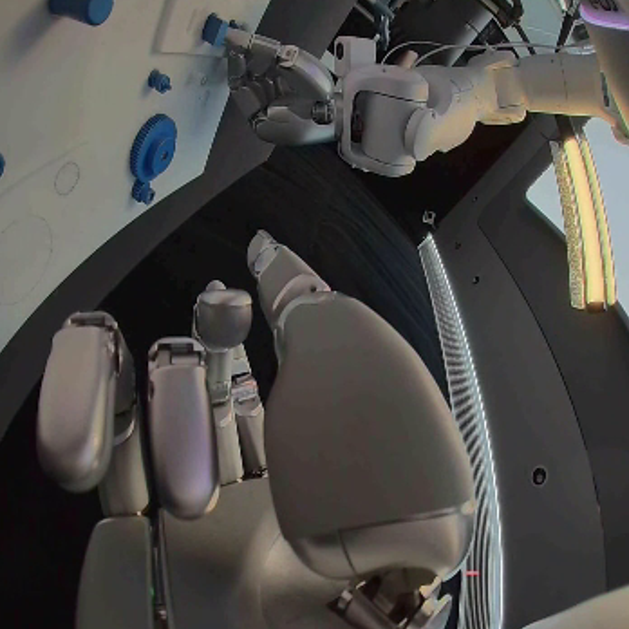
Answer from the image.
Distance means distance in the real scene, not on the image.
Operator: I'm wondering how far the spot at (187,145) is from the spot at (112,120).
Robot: I get 144 millimetres.
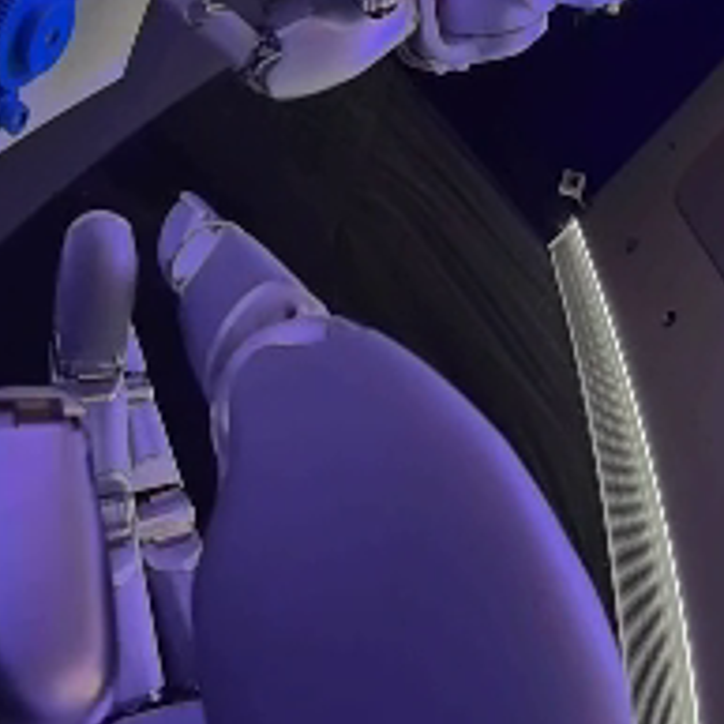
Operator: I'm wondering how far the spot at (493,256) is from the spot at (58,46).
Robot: I get 2219 millimetres.
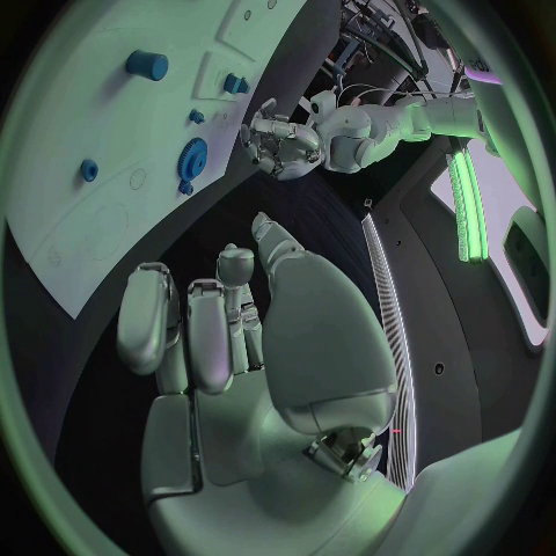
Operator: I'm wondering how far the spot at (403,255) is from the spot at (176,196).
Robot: I get 2682 millimetres.
